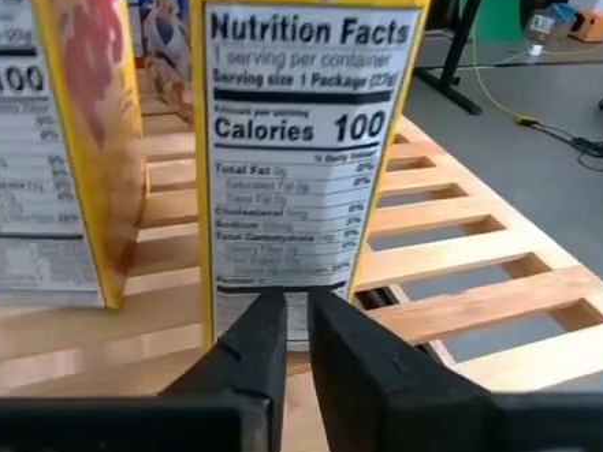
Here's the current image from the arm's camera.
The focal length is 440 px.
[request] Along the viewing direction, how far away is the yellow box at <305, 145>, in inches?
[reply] Roughly 3.6 in.
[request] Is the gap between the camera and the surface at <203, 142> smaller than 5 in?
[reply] yes
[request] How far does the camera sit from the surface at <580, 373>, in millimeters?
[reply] That's 154 mm.
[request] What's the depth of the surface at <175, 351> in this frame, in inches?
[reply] Looks like 5.3 in.
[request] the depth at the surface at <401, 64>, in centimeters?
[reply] The depth is 8.3 cm.
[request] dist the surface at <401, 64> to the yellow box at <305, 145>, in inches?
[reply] That's roughly 0.9 in.
